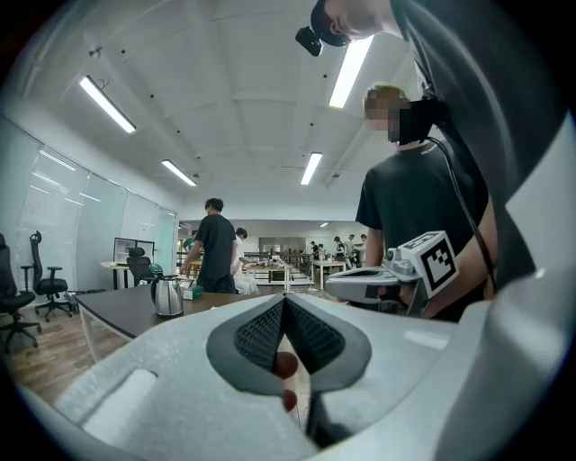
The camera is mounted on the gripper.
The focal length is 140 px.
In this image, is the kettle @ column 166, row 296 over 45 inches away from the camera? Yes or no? no
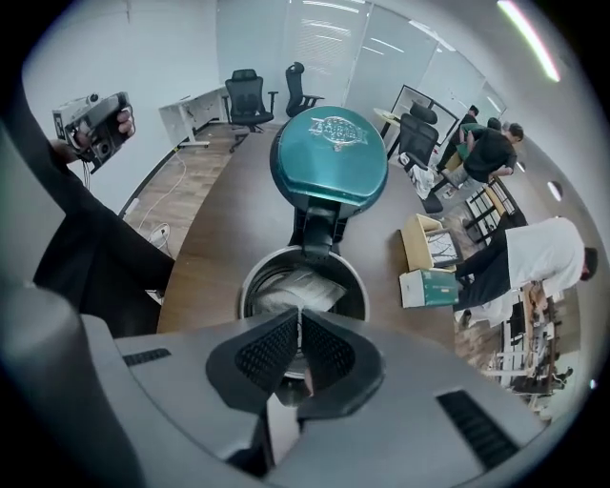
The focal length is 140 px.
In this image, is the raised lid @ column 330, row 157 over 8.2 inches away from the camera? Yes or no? no
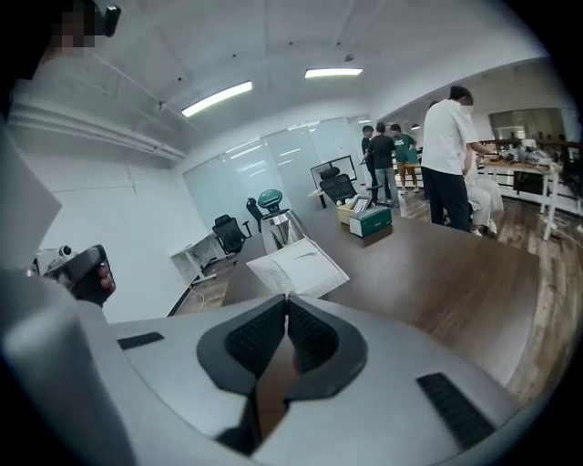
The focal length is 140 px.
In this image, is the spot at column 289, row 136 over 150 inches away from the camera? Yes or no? no
